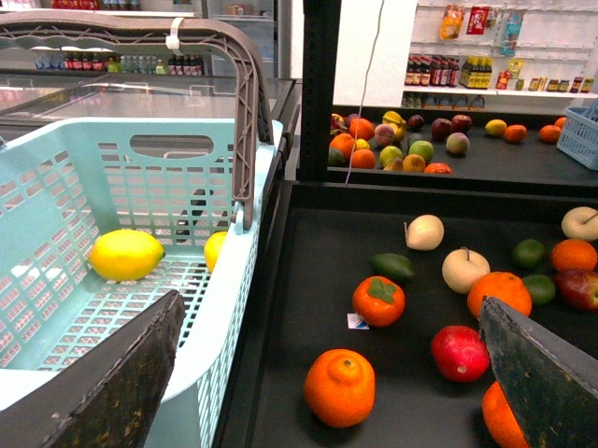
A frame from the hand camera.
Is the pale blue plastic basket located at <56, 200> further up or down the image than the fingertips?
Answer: up
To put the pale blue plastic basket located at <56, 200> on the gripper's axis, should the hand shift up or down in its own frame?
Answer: down
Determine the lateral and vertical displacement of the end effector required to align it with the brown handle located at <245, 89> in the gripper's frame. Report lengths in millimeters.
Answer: left: 43, up: 28
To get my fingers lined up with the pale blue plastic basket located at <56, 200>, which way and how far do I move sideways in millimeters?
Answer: left: 290
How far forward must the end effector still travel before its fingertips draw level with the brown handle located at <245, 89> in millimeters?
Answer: 172
